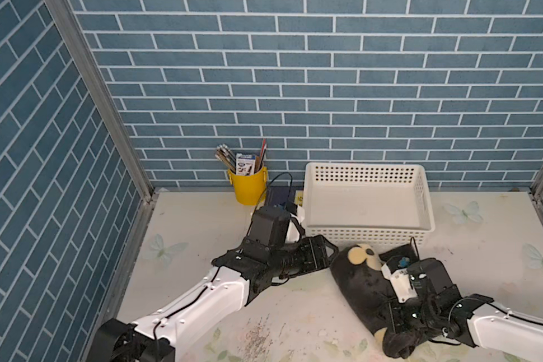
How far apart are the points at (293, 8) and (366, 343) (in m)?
0.739
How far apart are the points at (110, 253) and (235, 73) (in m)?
0.565
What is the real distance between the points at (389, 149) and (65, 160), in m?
0.788
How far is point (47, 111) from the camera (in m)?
0.831
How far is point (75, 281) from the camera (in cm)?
92.4
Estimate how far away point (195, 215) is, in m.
1.183
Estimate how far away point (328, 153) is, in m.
1.161
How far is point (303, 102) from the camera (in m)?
1.037
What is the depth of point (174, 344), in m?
0.476
